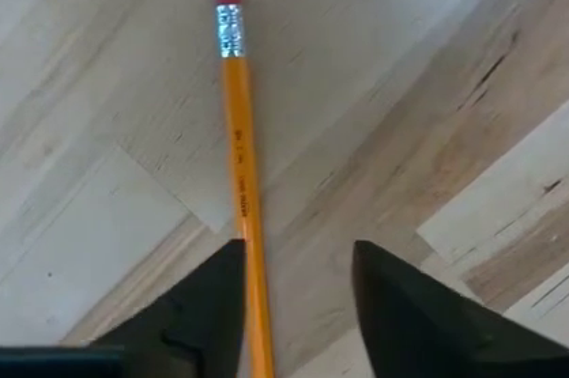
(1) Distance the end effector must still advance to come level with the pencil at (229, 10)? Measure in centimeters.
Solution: 3.9
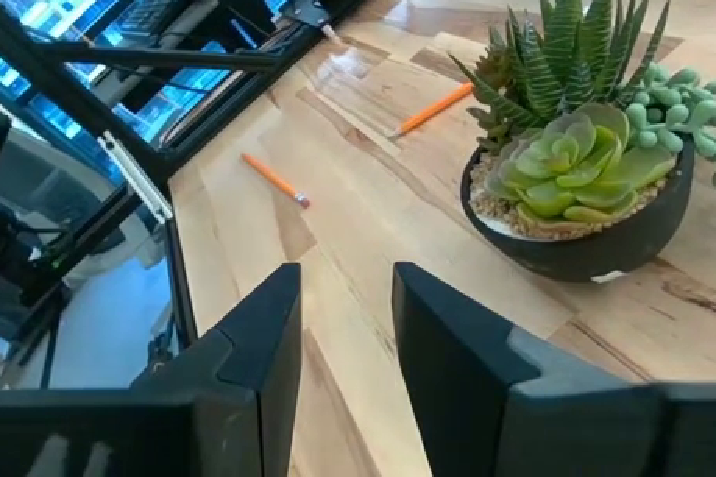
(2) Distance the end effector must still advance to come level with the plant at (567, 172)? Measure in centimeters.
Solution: 10.8
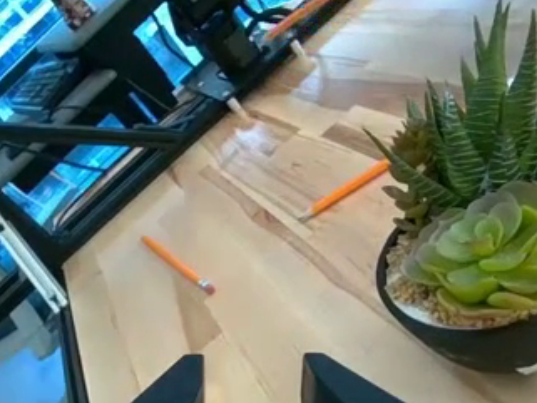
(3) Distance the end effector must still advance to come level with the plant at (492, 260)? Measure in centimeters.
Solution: 10.5
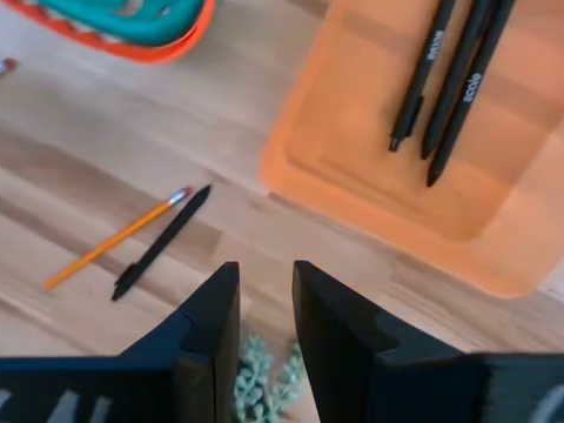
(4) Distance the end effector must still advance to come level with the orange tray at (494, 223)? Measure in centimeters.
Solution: 17.1
